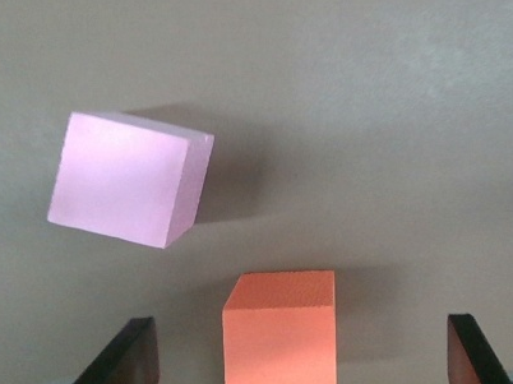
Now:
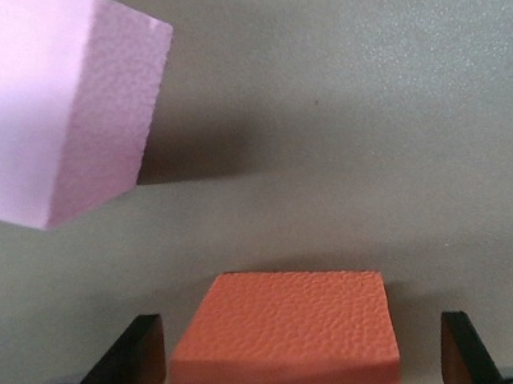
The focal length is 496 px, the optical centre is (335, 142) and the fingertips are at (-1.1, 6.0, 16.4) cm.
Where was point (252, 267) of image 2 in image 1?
[260, 269]
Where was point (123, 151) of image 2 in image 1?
[190, 206]
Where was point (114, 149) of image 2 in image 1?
[188, 206]
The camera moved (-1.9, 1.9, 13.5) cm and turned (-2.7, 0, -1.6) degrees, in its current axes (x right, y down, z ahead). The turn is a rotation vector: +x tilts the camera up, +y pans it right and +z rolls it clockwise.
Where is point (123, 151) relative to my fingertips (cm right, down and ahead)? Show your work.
Match in image 1: (190, 206)
Lens distortion: small
Corrected for the turn = (190, 206) rotated by (2.7, 0, 1.6) degrees = (189, 178)
Disparity in x = 189 − 123 = 66 px
Pixels from centre = 189 − 335 = -146 px
Depth = (focal length × move right − pixels from centre × move ahead) / disparity = (496 × (-1.9) − (-146) × 13.5) / 66 = (-942.4 − (-1971)) / 66 = 1028.6 / 66 = 15.6 cm
Right of the camera = (x − centre x) × depth / focal length = (123 − 335) × 15.6 / 496 = -6.7 cm
Down from the camera = (y − centre y) × depth / focal length = (151 − 142) × 15.6 / 496 = 0.3 cm
From the fingertips = (right, down, depth) − fingertips = (-6.7, 0.3, 15.6) − (-1.1, 6.0, 16.4) = (-5.6, -5.7, -0.8) cm
Between the fingers? no
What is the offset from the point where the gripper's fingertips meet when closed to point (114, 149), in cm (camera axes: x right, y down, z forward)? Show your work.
Match in image 1: (188, 206)
Lens distortion: small
Corrected for the turn = (188, 206) rotated by (2.7, 0, 1.6) degrees = (187, 178)
Disparity in x = 187 − 114 = 73 px
Pixels from centre = 187 − 335 = -148 px
Depth = (focal length × move right − pixels from centre × move ahead) / disparity = (496 × (-1.9) − (-148) × 13.5) / 73 = (-942.4 − (-1998)) / 73 = 1055.6 / 73 = 14.5 cm
Right of the camera = (x − centre x) × depth / focal length = (114 − 335) × 14.5 / 496 = -6.5 cm
Down from the camera = (y − centre y) × depth / focal length = (149 − 142) × 14.5 / 496 = 0.2 cm
From the fingertips = (right, down, depth) − fingertips = (-6.5, 0.2, 14.5) − (-1.1, 6.0, 16.4) = (-5.4, -5.8, -1.9) cm
Between the fingers? no
